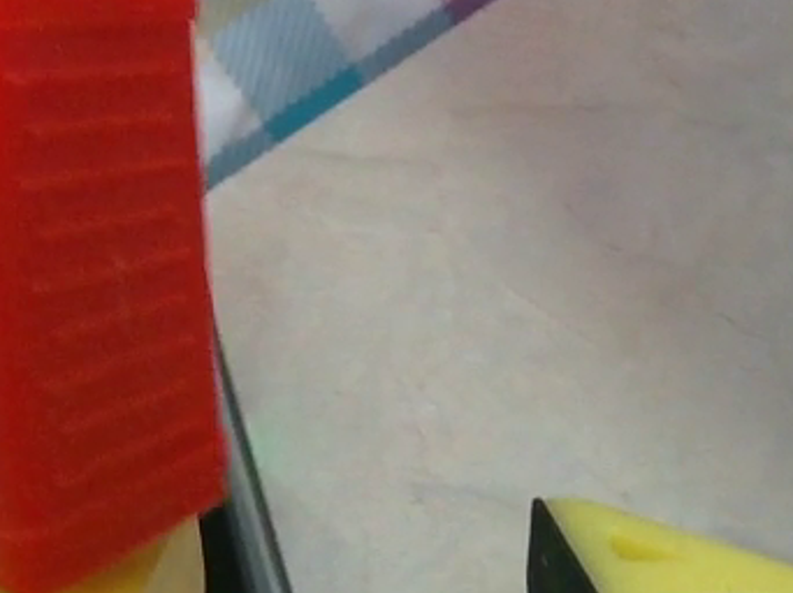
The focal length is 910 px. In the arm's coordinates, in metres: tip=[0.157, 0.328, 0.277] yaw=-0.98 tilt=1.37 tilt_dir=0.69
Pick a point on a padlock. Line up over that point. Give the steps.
Padlock: pixel (3, 96)
Going straight down, the gripper lands at: (365, 548)
Error right in the picture ≈ 0.004 m
Error up in the picture ≈ 0.000 m
Picture right, in the arm's axes = (cos(yaw), sin(yaw)) = (cos(-0.98), sin(-0.98)) = (0.557, -0.830)
Picture up, in the arm's axes = (-sin(yaw), cos(yaw)) = (0.830, 0.557)
Move = error right · picture right + error up · picture up = 0.004 · (0.557, -0.830) + 0.000 · (0.830, 0.557) = (0.002, -0.003) m
New position = tip + move = (0.157, 0.328) + (0.002, -0.003) = (0.159, 0.325) m
Length of the move = √(0.002² + (-0.003)²) = 0.004 m
Lined up before the move (within 0.02 m)? 0.004 < 0.02, so yes
